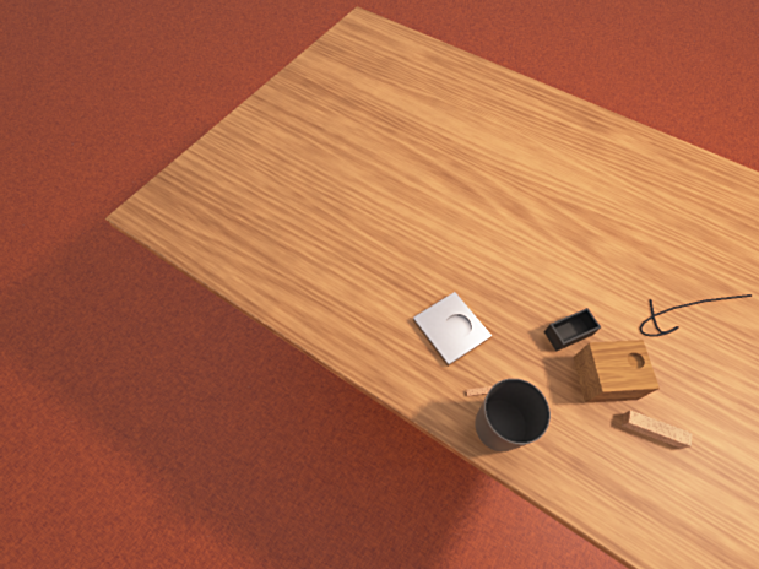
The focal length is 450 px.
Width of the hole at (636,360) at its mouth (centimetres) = 3
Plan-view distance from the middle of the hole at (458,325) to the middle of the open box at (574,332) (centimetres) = 19
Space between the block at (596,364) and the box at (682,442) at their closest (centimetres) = 2
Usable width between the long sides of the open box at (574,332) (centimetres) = 3
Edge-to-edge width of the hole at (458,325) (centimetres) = 5
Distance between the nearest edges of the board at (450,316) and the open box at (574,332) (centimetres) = 10
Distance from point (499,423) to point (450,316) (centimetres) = 20
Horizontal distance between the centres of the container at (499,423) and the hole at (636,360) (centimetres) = 22
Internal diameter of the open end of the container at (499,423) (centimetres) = 9
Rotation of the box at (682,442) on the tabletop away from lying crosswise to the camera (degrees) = 23
